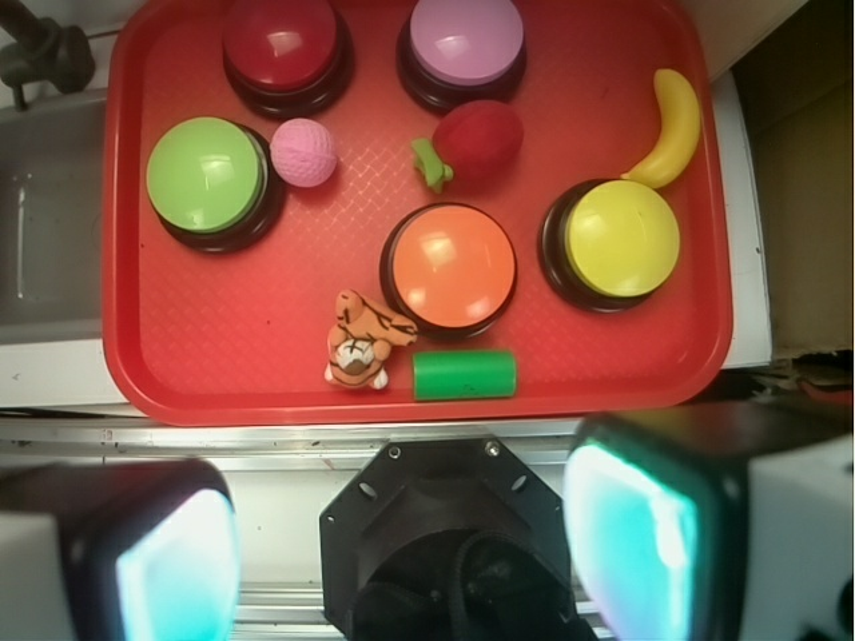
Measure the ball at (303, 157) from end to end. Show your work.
Physical size ≈ 3.8 cm
Edges: (303, 119), (303, 186)
Size in the image = 186 − 119 = 67 px
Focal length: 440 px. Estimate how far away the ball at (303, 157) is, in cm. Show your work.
Depth = focal length × physical size / size in the image = 440 × 3.8 / 67 = 25.0 cm
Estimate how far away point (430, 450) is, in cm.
26.2
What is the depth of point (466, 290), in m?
0.25
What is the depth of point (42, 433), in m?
0.28
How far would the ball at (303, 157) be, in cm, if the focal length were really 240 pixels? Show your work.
Depth = focal length × physical size / size in the image = 240 × 3.8 / 67 = 13.6 cm
